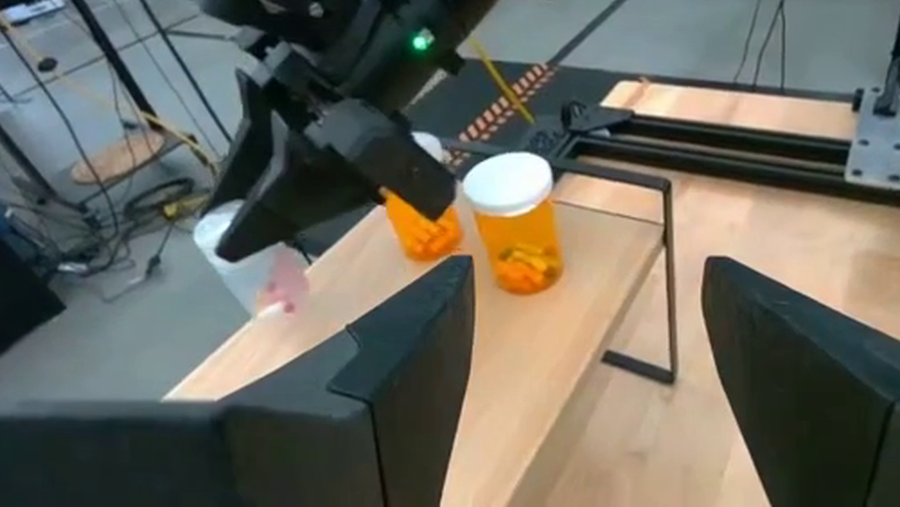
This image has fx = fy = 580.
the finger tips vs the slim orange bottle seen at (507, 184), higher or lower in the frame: Lower
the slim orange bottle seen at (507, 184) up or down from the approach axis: Down
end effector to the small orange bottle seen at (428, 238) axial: 0.219 m
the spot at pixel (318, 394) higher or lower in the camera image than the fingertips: Lower
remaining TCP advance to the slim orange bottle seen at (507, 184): 0.175 m
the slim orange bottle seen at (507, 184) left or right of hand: Left
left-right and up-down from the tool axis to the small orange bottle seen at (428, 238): Left 0.074 m, down 0.090 m
